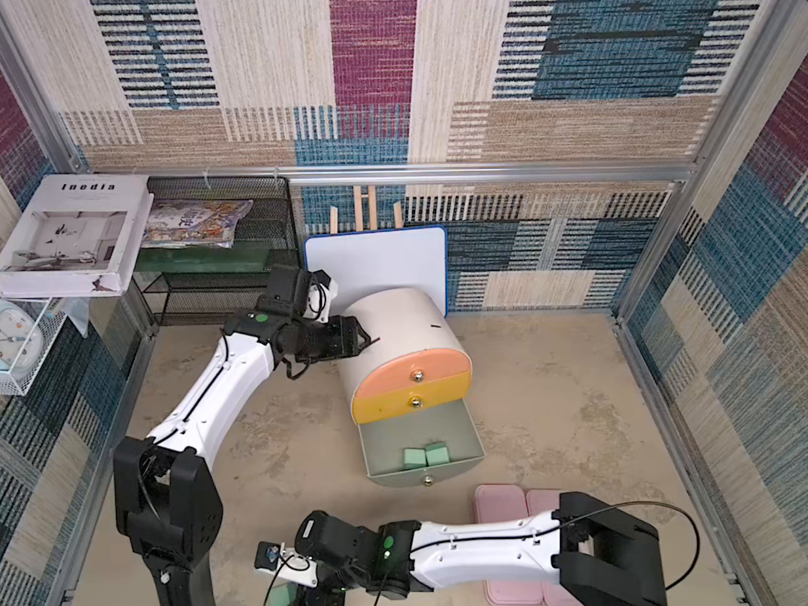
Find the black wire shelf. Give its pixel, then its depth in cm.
(213, 248), 83.1 cm
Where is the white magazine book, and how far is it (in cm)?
(77, 235), 76.4 cm
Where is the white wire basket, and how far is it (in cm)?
(4, 342), 66.6 cm
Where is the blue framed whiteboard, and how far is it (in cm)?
(415, 259), 106.9 cm
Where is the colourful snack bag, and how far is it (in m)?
(200, 223), 0.853 m
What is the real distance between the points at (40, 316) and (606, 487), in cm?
99.7
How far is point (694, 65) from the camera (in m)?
0.834
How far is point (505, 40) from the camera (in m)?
0.795
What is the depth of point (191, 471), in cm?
48.1
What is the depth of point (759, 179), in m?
0.831
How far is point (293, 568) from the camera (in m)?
0.665
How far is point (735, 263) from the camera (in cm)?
89.1
